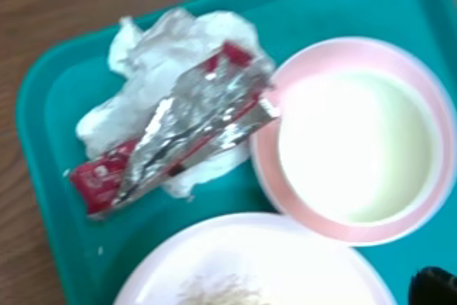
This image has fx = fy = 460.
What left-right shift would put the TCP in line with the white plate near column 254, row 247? 0.040 meters to the right
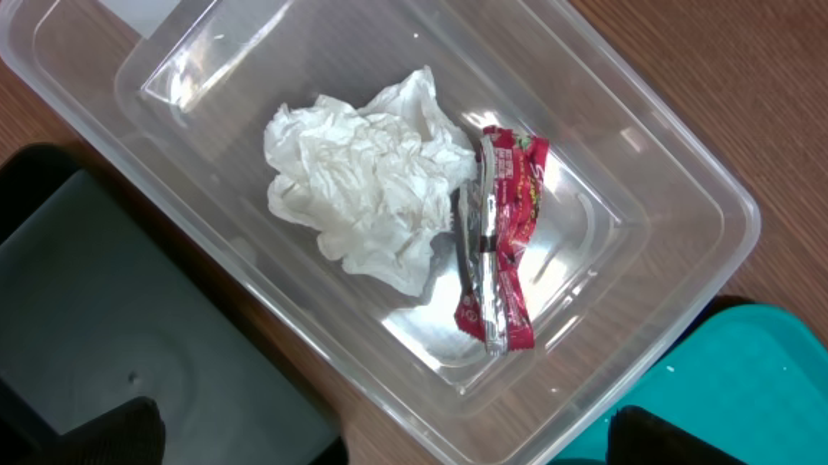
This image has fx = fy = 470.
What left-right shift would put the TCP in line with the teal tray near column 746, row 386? 0.251 meters to the right
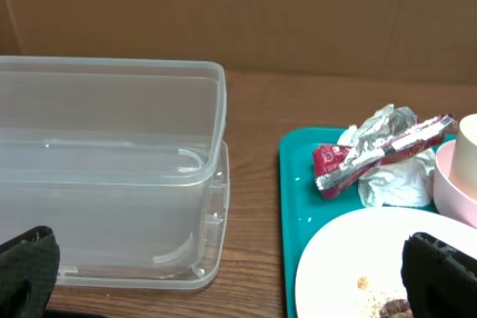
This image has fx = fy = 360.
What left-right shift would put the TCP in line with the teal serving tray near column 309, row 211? 0.070 meters to the right
